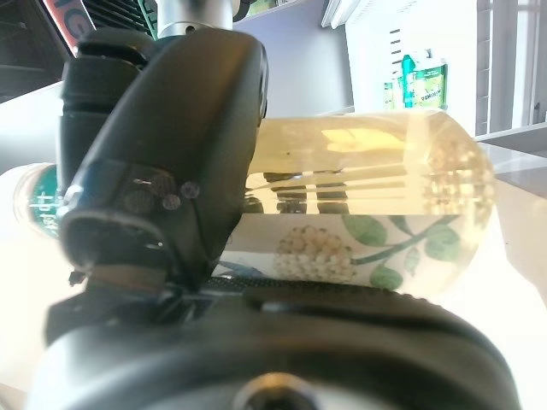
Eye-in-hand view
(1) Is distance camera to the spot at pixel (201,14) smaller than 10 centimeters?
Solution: No.
